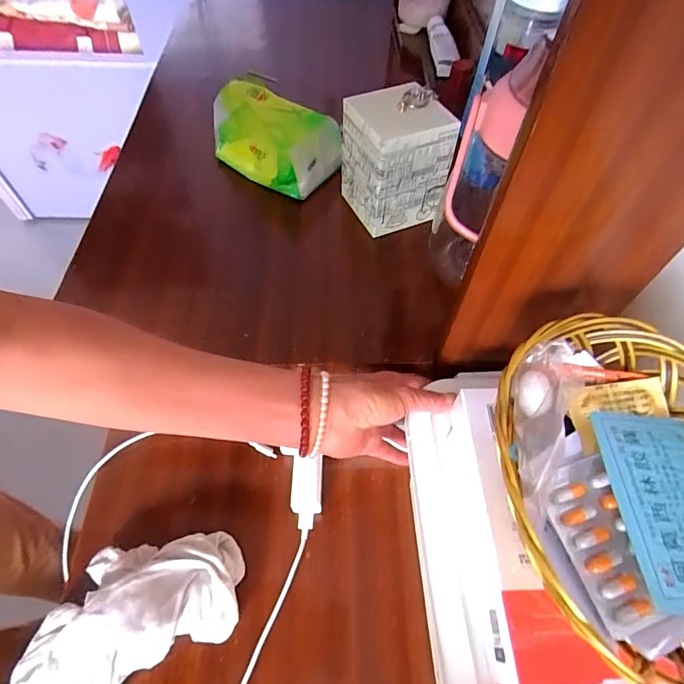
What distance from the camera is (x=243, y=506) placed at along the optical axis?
605mm

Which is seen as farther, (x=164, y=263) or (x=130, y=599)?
(x=164, y=263)

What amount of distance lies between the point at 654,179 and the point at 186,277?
4.564 ft

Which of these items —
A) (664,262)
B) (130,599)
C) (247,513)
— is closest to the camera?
(664,262)

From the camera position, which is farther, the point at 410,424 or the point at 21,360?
the point at 410,424

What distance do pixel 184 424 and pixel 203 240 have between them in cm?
120.0

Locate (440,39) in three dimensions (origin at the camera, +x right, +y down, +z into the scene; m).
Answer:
(0.140, -0.429, 0.594)

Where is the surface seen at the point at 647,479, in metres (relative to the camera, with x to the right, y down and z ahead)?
(0.160, 0.072, 0.212)

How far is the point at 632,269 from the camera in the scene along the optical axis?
257 mm

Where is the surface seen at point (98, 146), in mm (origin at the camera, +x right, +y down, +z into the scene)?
(-674, -540, 1170)

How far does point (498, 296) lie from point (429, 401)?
0.091 meters

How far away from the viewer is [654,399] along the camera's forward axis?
0.813 feet

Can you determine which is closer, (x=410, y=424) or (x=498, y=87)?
(x=498, y=87)

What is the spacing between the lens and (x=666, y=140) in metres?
0.188

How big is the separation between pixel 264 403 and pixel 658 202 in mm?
249

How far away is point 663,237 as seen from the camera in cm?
23.5

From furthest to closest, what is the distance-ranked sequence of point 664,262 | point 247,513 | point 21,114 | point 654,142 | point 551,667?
point 21,114
point 247,513
point 664,262
point 551,667
point 654,142

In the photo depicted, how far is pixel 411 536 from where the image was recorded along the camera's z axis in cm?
42.2

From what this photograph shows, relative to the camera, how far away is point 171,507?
598 millimetres

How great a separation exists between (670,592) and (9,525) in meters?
0.618

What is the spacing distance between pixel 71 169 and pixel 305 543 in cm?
129.6

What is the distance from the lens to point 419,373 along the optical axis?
1.184 ft

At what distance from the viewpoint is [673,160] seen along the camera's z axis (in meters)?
0.196
